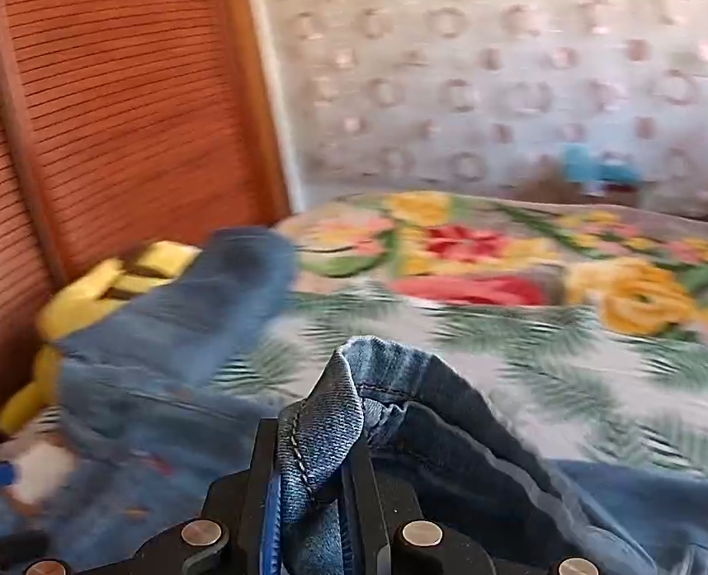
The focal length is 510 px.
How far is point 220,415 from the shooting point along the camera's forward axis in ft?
1.09

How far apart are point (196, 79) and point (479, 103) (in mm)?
1215

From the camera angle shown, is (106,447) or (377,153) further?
(377,153)

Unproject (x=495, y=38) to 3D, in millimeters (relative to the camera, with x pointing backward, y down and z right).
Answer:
(-1829, -978, 571)

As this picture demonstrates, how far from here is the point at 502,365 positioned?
1.411ft

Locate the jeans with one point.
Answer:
[325,429]

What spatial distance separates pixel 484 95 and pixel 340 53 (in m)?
0.66

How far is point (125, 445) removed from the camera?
34.0 centimetres

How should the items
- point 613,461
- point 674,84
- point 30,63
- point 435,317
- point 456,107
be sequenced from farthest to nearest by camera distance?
1. point 456,107
2. point 674,84
3. point 30,63
4. point 435,317
5. point 613,461

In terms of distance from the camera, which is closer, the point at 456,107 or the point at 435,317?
the point at 435,317

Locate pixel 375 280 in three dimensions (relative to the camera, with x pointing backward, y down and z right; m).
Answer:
(-1.129, -0.016, 0.047)

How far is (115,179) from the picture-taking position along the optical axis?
101.2cm

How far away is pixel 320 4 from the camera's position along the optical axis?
2033mm

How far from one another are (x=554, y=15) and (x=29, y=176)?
1.83m

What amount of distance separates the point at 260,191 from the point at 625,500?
4.479ft

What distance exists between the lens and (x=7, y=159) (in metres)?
0.78

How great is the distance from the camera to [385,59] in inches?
80.98

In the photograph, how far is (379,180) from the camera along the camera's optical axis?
92.27 inches
